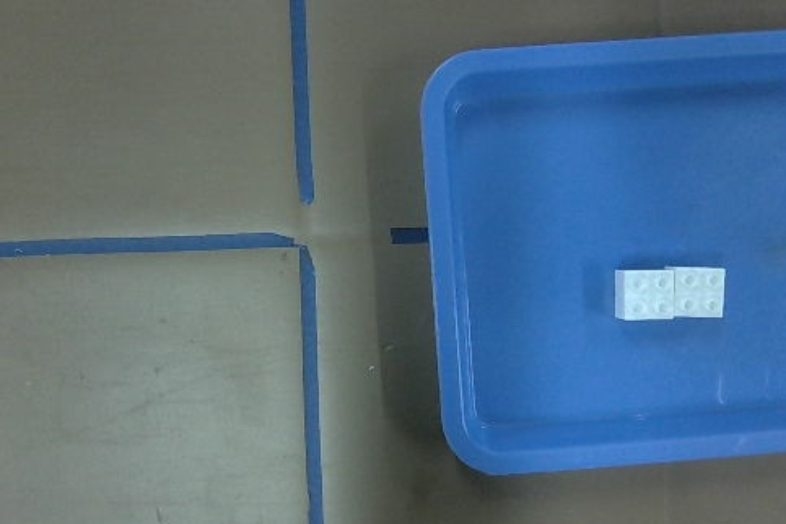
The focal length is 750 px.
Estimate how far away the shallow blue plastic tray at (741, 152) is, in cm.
47.5
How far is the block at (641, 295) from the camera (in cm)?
47.4
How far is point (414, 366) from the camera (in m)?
0.507
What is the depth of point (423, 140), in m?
0.467
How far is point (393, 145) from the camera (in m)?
0.500
